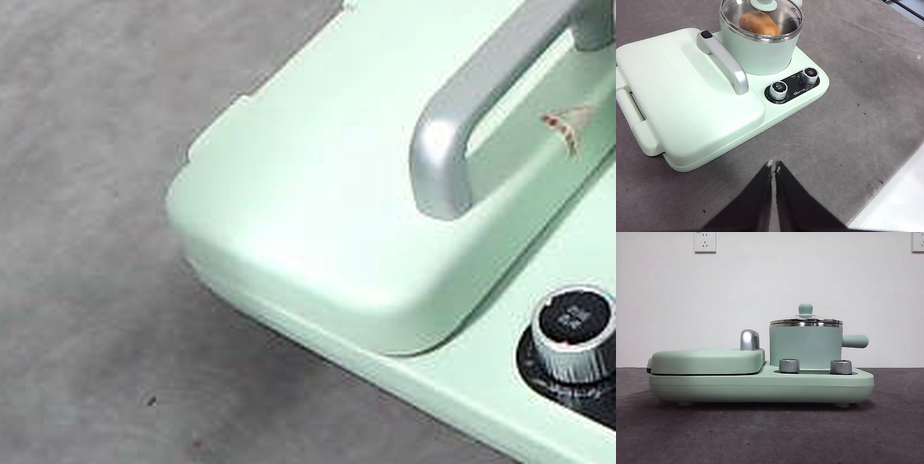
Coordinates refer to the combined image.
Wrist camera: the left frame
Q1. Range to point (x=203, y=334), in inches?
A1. 21.8 inches.

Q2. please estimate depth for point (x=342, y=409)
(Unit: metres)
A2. 0.487 metres.

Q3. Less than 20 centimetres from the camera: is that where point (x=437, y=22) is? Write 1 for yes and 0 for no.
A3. 0

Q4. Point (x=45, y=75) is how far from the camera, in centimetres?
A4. 80.0 centimetres.

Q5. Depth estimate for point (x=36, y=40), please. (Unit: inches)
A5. 33.2 inches.

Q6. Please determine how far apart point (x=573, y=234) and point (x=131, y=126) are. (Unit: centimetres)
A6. 36.4 centimetres.

